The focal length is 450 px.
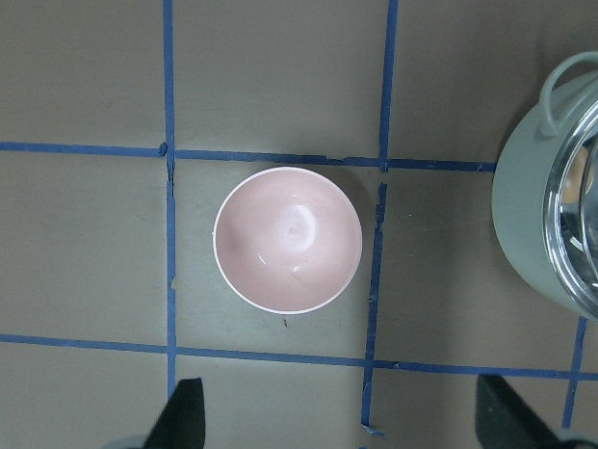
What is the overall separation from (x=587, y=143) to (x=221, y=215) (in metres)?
0.338

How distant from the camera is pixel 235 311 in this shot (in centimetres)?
53.2

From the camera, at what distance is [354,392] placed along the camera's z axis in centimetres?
53.8

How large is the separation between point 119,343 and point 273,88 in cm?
35.7

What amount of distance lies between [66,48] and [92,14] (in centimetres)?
4.7

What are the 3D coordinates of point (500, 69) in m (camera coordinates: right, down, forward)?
(0.212, -0.163, 0.468)

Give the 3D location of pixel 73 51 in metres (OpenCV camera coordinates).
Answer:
(-0.249, -0.191, 0.495)

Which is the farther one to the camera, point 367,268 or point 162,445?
point 367,268

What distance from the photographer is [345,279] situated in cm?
45.0

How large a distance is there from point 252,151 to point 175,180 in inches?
3.75

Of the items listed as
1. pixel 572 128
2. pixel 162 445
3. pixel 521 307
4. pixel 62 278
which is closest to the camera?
pixel 162 445

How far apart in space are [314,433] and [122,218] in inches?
13.75

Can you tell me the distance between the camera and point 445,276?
0.507 metres

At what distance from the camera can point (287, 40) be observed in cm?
47.8

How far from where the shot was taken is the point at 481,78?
470 millimetres

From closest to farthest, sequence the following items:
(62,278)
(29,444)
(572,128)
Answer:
(572,128), (62,278), (29,444)

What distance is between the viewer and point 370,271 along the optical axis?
0.513 meters

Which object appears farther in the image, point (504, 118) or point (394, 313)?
point (394, 313)

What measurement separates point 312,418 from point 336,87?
394 mm

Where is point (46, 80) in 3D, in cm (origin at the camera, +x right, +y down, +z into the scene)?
(-28.3, -16.2, 50.2)

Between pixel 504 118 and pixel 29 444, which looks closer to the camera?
pixel 504 118

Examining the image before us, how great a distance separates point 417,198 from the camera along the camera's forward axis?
496 mm

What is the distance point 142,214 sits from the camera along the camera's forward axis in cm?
52.1
